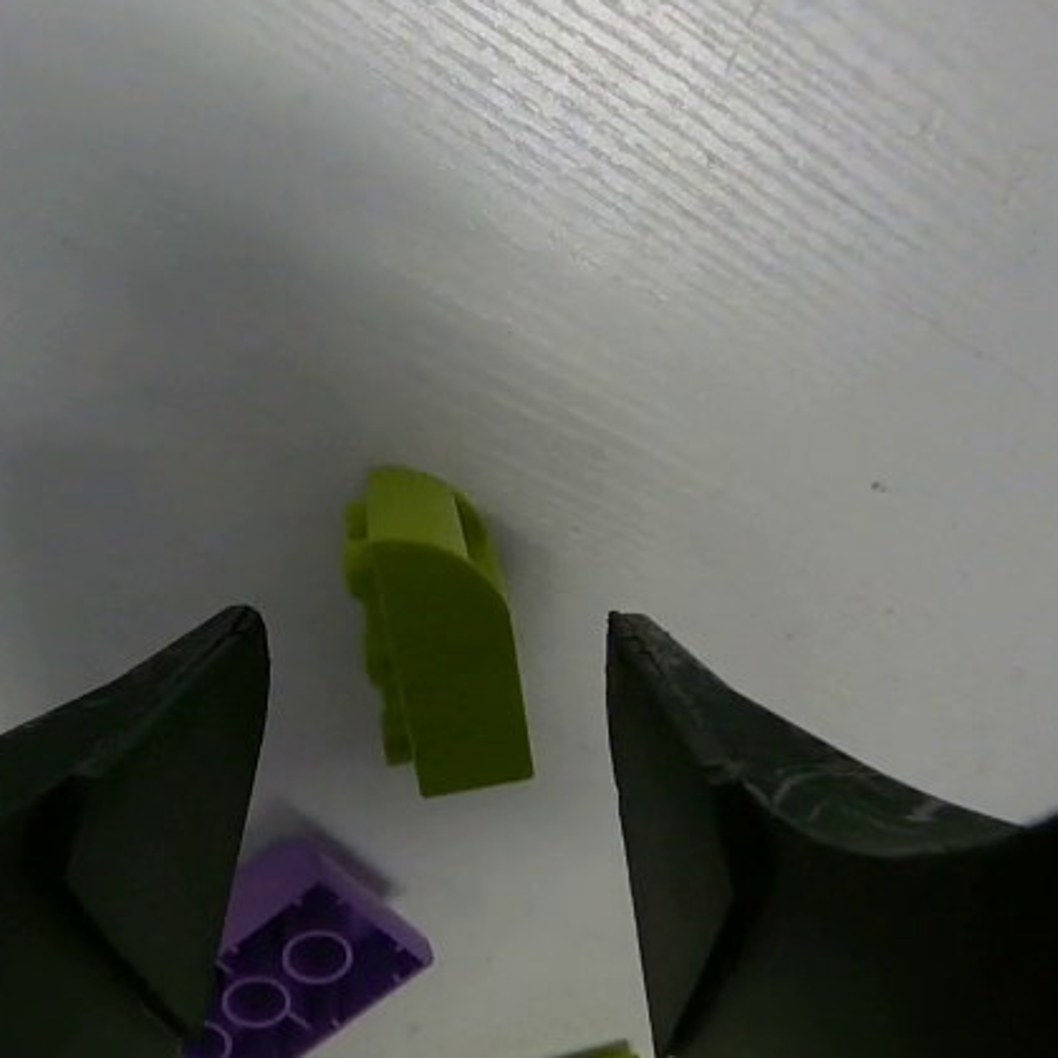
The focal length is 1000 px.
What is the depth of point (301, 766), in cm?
19.6
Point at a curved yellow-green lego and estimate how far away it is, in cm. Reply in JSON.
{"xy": [438, 640], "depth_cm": 15.2}
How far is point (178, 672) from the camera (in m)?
0.114
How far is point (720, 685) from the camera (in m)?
0.111
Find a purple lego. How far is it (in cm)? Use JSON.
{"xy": [299, 980], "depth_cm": 19.0}
